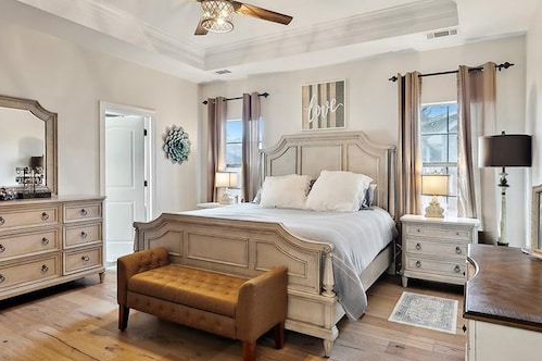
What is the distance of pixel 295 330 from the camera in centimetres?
242

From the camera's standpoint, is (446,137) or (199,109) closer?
(446,137)

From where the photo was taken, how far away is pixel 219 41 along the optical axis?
4662 mm

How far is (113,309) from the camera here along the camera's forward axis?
10.6 feet

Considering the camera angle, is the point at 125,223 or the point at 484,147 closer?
the point at 484,147

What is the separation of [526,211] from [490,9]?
1989 millimetres

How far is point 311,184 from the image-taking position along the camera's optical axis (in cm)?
437

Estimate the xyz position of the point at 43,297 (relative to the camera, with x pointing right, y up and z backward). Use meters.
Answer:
(-2.23, -1.15, -3.55)

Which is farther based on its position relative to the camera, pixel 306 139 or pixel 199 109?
pixel 199 109

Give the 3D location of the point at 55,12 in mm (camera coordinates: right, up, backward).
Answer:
(-1969, 1541, -3286)

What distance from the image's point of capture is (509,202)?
11.9 ft

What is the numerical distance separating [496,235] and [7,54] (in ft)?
17.5

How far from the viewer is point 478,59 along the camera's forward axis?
3739mm

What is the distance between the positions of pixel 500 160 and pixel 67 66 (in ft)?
14.9

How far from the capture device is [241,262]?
8.79 feet

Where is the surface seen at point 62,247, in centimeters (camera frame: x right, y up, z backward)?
(-208, -67, -359)

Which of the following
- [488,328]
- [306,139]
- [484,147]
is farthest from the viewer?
[306,139]

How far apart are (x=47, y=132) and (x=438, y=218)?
4302 mm

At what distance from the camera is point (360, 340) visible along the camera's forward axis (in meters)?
2.56

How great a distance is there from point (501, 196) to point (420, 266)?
43.8 inches

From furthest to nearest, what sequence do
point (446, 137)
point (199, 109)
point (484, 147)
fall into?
point (199, 109) > point (446, 137) > point (484, 147)

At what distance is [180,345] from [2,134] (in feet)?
9.05

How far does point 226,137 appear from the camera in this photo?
5.58 meters
